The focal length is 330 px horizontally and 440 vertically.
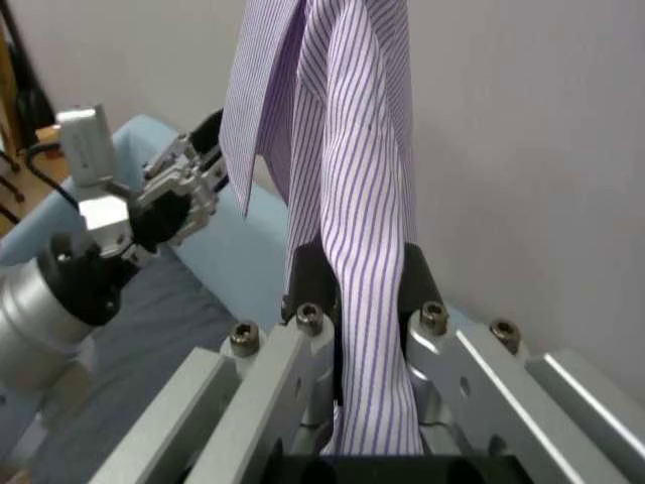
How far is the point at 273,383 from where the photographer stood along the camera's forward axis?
7.0cm

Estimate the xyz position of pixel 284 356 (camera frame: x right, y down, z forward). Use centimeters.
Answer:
(-0.8, 2.0, 7.7)

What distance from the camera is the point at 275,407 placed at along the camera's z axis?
0.066 metres

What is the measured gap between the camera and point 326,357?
0.092 meters

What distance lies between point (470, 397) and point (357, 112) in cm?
8.0

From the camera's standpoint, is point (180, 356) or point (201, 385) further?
point (180, 356)

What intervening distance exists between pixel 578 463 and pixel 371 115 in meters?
0.094

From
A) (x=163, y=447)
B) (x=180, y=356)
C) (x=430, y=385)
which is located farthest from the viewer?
(x=180, y=356)

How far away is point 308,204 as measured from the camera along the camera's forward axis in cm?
15.8

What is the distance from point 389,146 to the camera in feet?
0.395

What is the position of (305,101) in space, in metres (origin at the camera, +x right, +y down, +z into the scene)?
(-0.006, -0.048, 0.145)

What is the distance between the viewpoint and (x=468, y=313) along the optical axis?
659 mm

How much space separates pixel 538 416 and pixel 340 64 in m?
0.104

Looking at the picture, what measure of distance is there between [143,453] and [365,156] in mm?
91

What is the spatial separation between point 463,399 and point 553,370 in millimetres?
21

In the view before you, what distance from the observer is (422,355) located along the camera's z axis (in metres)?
0.094

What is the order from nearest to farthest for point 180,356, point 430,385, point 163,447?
point 163,447 → point 430,385 → point 180,356

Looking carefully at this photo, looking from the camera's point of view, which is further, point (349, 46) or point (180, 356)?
point (180, 356)

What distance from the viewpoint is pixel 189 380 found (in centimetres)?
7.3

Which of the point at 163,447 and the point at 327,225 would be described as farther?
the point at 327,225

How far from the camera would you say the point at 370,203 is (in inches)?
4.45

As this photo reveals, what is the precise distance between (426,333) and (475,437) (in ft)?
0.081

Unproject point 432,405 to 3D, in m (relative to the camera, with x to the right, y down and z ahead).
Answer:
(0.033, 0.035, 0.094)
